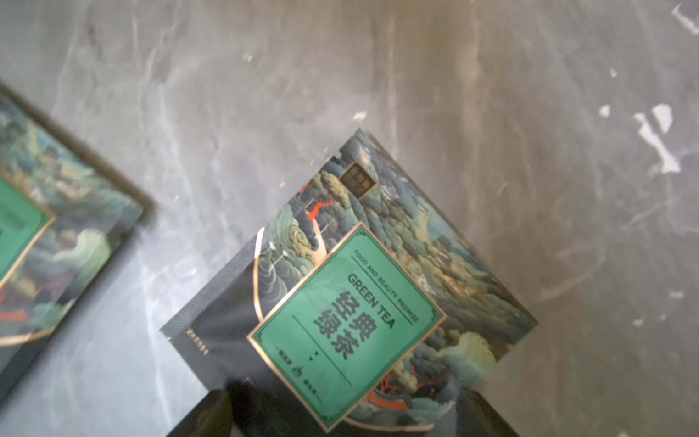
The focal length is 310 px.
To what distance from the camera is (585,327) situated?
107 millimetres

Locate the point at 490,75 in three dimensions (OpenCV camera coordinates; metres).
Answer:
(0.053, -0.050, 0.120)

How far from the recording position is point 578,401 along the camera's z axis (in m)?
0.10

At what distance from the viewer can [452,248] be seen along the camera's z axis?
10.8cm

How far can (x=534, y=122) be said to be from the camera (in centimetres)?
11.8

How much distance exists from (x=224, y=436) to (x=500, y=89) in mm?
144

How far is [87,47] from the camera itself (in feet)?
0.37

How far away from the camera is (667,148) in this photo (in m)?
0.12

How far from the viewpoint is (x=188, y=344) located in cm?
9.9

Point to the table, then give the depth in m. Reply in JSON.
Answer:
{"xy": [556, 97], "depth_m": 0.120}

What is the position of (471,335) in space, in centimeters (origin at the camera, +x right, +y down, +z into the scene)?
(4.0, 3.6, 10.3)

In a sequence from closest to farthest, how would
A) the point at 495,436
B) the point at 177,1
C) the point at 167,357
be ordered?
the point at 495,436
the point at 167,357
the point at 177,1

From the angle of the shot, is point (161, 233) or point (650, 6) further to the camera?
point (650, 6)

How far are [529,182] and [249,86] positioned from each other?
0.11 meters

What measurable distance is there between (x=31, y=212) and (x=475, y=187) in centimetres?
15.1

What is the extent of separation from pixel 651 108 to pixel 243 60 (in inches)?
6.03

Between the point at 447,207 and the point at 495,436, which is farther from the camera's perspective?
the point at 447,207

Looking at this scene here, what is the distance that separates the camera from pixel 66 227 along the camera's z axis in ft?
0.33
